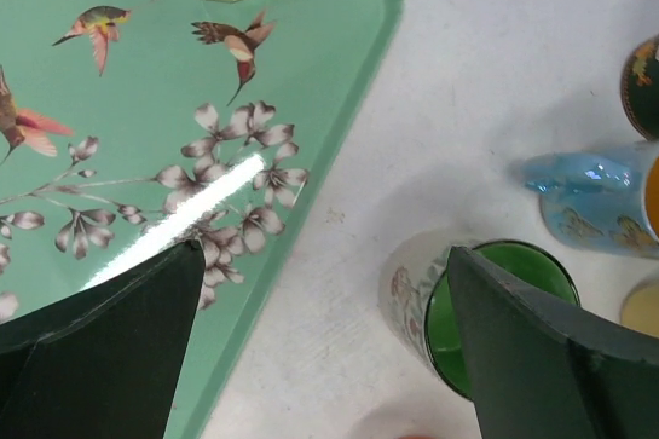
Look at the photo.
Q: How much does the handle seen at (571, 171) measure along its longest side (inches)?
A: 2.9 in
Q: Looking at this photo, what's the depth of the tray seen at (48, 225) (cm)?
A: 33.9 cm
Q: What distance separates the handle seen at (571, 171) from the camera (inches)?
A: 12.3 in
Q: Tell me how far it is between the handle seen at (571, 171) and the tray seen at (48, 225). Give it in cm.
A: 36.4 cm
